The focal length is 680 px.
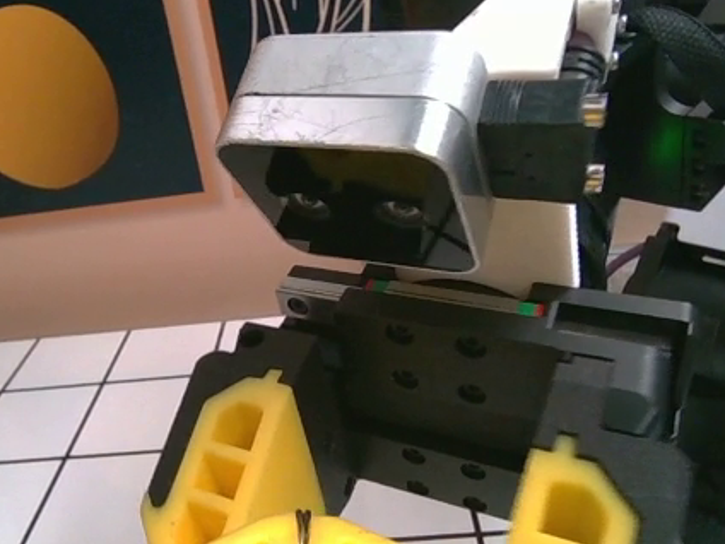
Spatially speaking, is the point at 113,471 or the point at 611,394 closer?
the point at 611,394

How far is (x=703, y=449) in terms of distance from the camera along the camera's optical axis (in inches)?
16.19

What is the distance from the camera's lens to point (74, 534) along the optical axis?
430 millimetres

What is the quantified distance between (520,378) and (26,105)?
2.163ft

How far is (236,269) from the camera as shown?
735 millimetres

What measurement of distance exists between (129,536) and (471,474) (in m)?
0.335

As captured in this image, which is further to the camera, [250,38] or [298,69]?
[250,38]

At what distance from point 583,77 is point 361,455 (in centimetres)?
11.7

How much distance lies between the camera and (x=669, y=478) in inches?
4.65

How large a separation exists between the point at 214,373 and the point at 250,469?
0.026 meters

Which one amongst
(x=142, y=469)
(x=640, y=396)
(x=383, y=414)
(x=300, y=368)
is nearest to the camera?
(x=640, y=396)

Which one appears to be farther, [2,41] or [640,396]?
[2,41]

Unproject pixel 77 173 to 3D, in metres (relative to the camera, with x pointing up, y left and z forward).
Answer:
(0.104, 0.300, 0.690)

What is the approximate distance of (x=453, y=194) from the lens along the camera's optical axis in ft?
0.353

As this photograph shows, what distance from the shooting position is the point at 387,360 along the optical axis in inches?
6.31

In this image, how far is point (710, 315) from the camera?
1.202ft

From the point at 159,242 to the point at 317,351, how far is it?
60.5cm

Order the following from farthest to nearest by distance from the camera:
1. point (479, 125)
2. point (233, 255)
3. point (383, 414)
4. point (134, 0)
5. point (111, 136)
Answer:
point (233, 255)
point (111, 136)
point (134, 0)
point (383, 414)
point (479, 125)

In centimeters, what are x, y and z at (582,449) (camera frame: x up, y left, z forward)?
(-3.2, -3.9, 12.4)

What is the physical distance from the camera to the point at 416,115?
10.0cm

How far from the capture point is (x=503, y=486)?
0.556ft

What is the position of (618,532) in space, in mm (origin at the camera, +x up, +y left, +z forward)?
(-44, -42, 115)

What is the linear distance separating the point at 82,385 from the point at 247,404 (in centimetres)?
50.7
